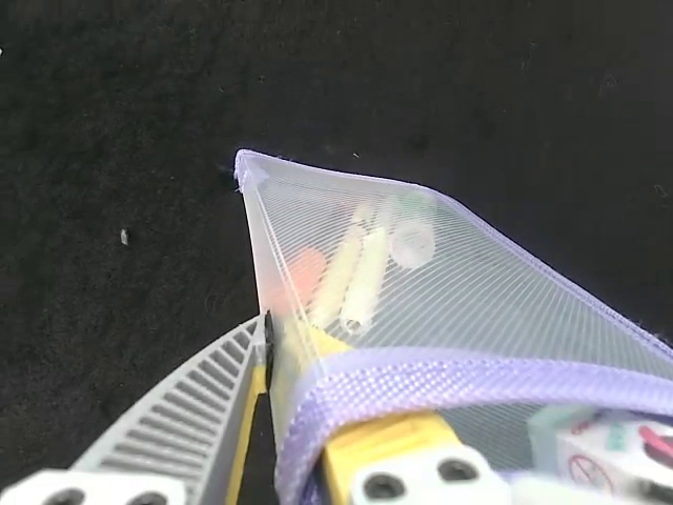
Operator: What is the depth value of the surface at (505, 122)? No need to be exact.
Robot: About 12 in from the camera.
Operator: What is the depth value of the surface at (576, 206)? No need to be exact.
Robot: About 13 in from the camera.
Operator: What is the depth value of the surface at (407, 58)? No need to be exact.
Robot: About 12 in from the camera.
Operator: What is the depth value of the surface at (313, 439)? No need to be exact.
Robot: About 4 in from the camera.
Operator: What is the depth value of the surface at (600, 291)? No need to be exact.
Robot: About 13 in from the camera.
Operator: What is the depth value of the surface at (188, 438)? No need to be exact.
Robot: About 4 in from the camera.
